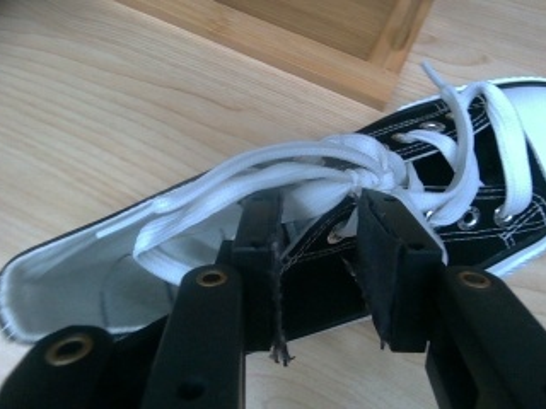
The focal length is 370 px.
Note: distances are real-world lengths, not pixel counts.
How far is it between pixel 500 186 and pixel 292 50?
13.6cm

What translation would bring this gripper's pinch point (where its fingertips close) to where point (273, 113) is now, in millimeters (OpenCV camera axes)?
(-11, -58, 99)

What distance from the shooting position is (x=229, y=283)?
0.070m

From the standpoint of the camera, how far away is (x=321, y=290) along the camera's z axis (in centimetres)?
13.7

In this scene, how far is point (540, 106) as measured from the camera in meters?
0.158

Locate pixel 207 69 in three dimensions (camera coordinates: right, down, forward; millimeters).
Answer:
(-39, -81, 222)

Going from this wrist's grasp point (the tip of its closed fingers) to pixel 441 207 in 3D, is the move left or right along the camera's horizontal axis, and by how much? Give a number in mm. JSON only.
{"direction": "right", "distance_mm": 52}

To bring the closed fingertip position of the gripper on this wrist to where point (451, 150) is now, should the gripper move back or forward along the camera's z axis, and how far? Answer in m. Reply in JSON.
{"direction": "forward", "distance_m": 0.027}

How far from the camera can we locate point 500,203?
0.145 m

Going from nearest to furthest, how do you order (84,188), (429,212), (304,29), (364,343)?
(429,212) → (364,343) → (84,188) → (304,29)

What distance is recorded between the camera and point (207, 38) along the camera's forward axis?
227 millimetres

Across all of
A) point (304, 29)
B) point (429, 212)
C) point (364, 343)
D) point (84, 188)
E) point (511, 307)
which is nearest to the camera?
point (511, 307)

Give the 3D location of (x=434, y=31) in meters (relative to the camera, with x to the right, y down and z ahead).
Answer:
(0.100, -0.108, 0.227)

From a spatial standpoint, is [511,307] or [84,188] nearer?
[511,307]

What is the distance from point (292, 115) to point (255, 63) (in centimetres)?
4.1

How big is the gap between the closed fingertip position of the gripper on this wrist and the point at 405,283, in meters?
0.041

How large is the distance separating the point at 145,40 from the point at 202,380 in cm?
23.0

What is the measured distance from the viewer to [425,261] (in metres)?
0.073

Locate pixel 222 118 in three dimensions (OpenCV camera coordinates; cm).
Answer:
(-2.8, -4.9, 21.2)

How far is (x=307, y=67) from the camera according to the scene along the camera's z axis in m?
0.213

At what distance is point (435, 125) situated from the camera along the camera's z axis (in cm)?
15.1

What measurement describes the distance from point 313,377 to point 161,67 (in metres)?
0.191

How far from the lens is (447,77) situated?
0.712 ft

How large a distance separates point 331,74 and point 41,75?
172 millimetres

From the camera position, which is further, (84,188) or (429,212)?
(84,188)
